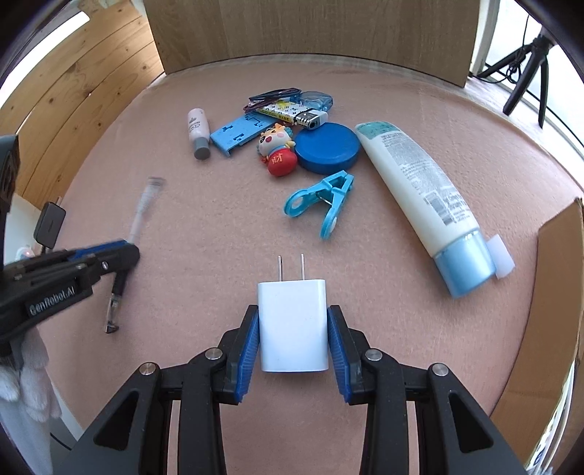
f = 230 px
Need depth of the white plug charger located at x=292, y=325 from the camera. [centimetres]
I'd say 10.7 centimetres.
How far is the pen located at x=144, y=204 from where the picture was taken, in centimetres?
Looks like 18.8 centimetres.
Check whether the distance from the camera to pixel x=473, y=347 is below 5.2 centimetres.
No.
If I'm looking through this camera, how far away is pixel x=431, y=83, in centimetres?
It's 20.6 centimetres away.
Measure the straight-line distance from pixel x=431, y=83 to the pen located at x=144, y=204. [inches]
That's roughly 15.6 inches.
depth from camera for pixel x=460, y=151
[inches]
Looks like 6.4 inches.
